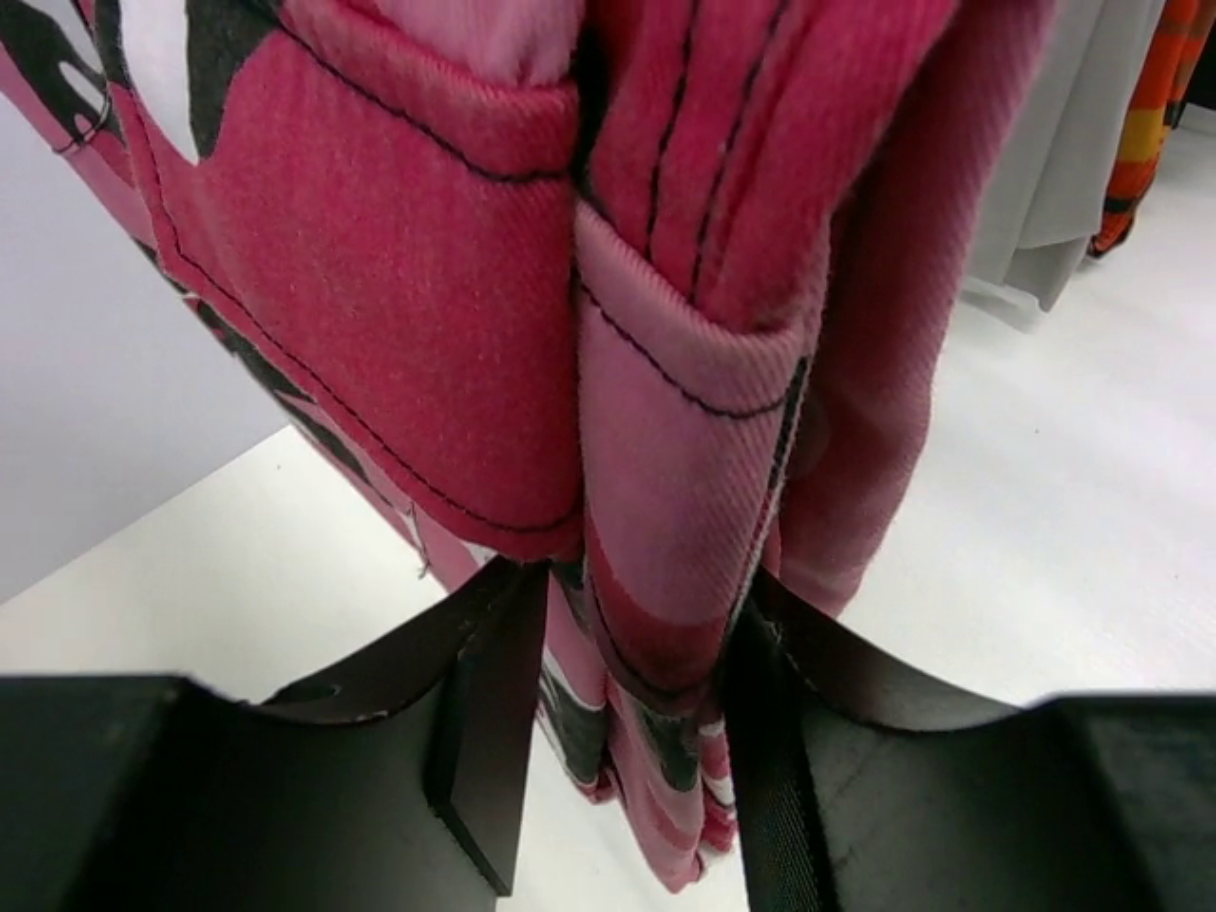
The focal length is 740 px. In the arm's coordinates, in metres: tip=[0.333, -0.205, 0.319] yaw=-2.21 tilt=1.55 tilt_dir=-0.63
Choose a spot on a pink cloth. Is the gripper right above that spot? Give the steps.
Pink cloth: pixel (631, 352)
Where the gripper would land: (622, 552)
Gap right in the image ~ 0.015 m
Gap up in the image ~ -0.022 m (measured in the arm's xy plane; from this camera angle, the point appears above the landing spot)
Image right, in the arm's axes = (cos(yaw), sin(yaw)) = (cos(-2.21), sin(-2.21)) = (-0.597, -0.803)
Image up, in the arm's axes = (-sin(yaw), cos(yaw)) = (0.803, -0.597)
Move = gap right * image right + gap up * image up = 0.015 * (-0.597, -0.803) + (-0.022) * (0.803, -0.597) = (-0.027, 0.001) m
Goal = tip + move = (0.333, -0.205) + (-0.027, 0.001) = (0.306, -0.204) m
Length of the move = sqrt((-0.027)**2 + 0.001**2) = 0.027 m
Lined up (within 0.02 m)? 0.027 >= 0.02, so no
